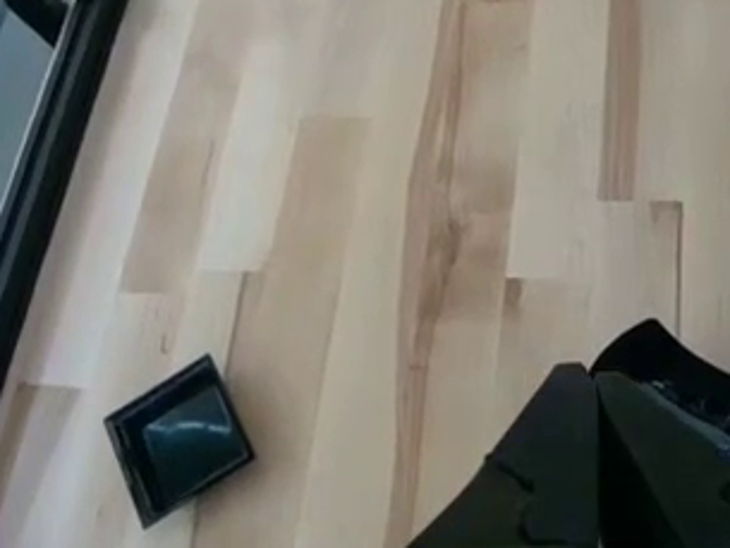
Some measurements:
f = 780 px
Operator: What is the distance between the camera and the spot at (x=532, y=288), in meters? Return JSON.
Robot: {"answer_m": 0.382}
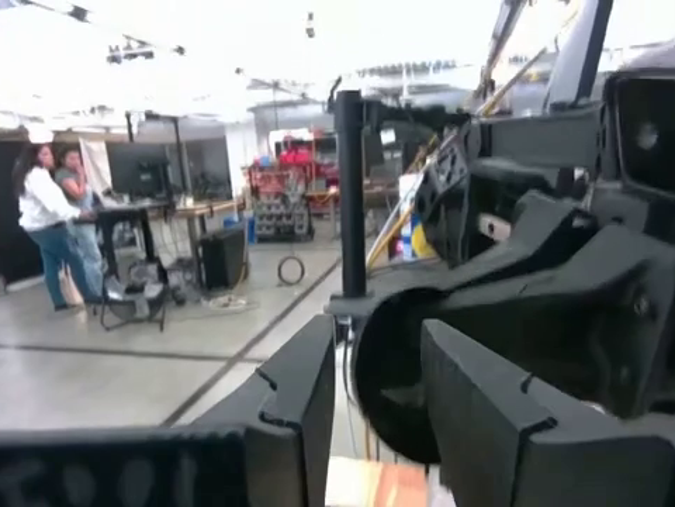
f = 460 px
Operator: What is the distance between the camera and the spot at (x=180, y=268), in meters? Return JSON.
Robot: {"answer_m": 4.428}
